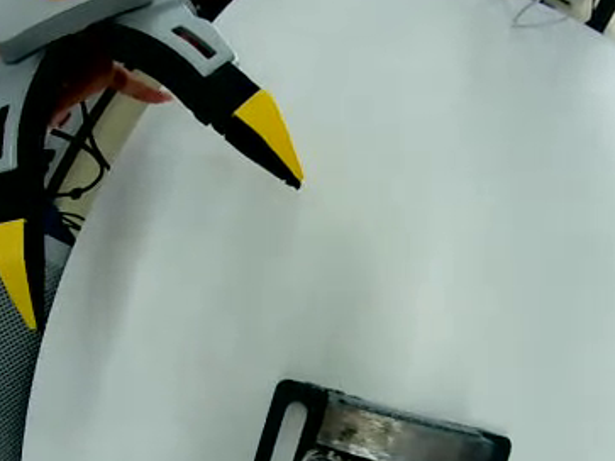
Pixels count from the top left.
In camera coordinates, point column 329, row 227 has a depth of 21 centimetres.
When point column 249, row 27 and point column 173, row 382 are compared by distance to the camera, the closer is point column 173, row 382.
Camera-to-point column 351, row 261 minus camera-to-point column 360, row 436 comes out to 8 centimetres.
